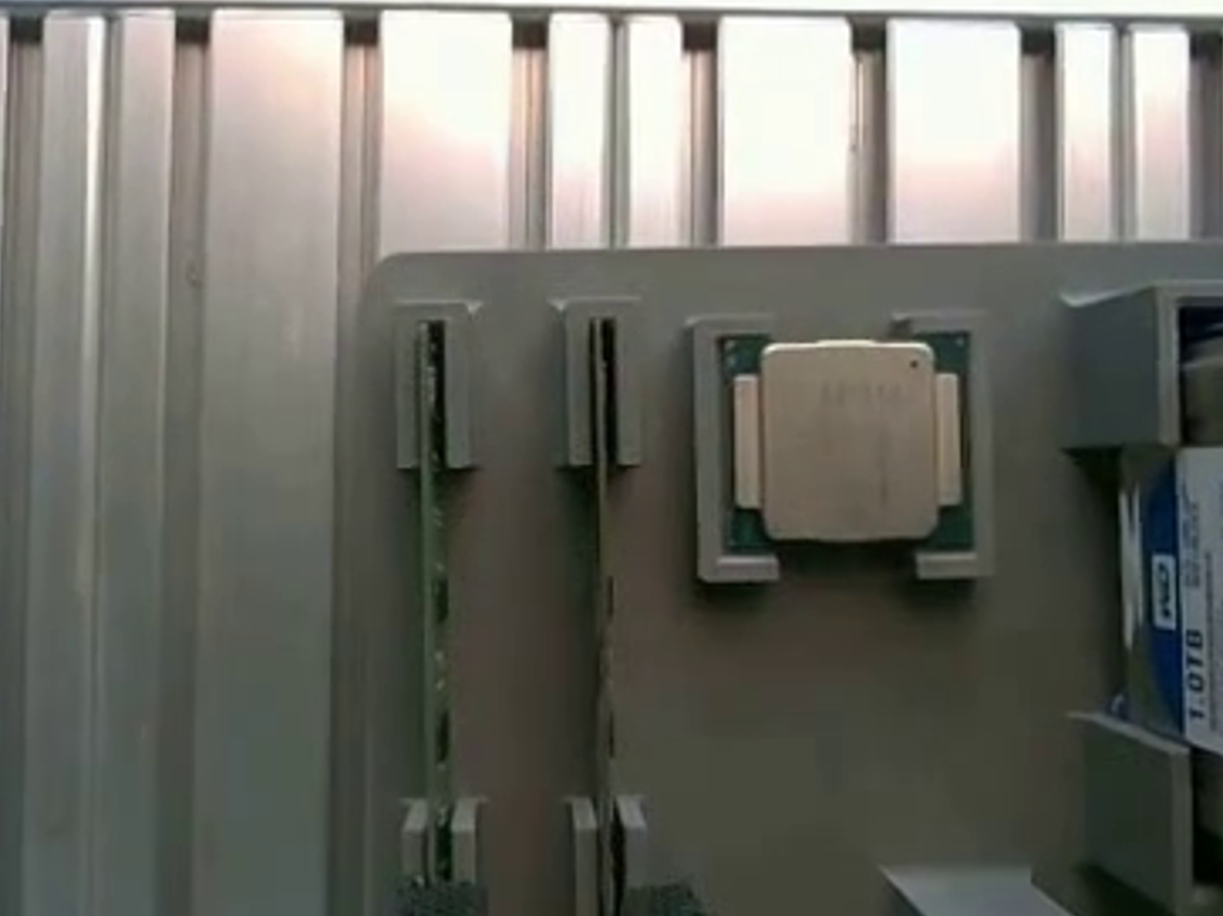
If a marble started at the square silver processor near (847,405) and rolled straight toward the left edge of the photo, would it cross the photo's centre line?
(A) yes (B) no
(A) yes
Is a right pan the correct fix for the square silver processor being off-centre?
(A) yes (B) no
(A) yes
